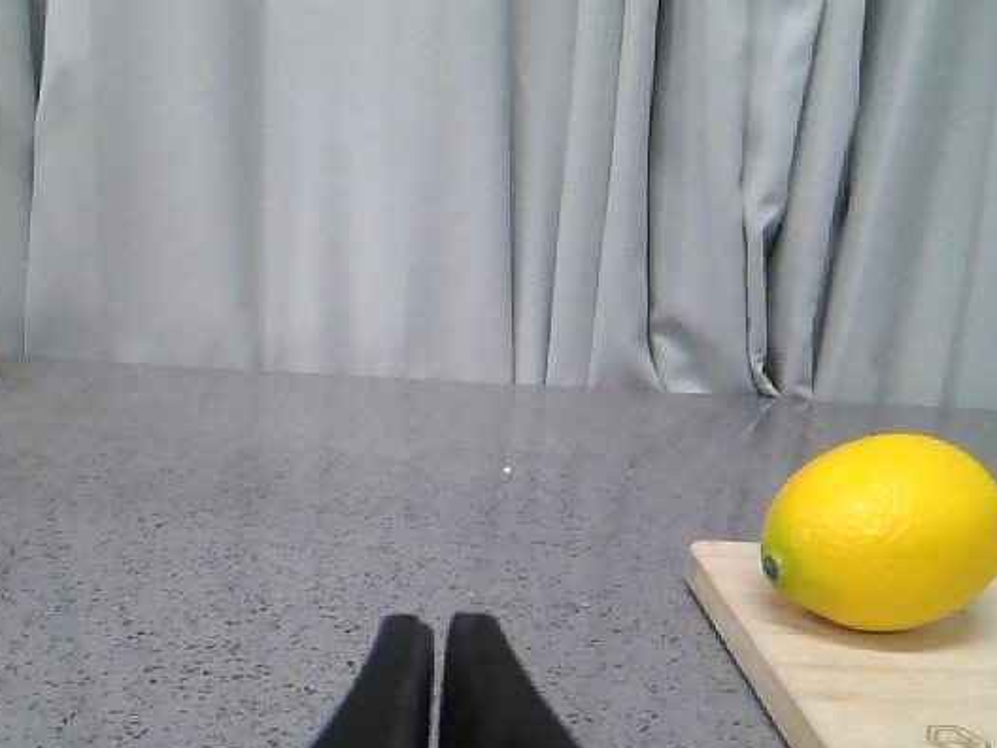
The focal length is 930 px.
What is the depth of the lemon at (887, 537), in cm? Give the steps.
True span ≈ 6.9 cm
Endpoints: (887, 435), (887, 631)
Span in pixels = 631 - 435 = 196 px
Depth = focal length * true span / span in pixels = 930 * 6.9 / 196 = 32.7 cm
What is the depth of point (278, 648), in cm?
33.5
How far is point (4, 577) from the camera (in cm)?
37.8
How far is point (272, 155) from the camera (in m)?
0.690
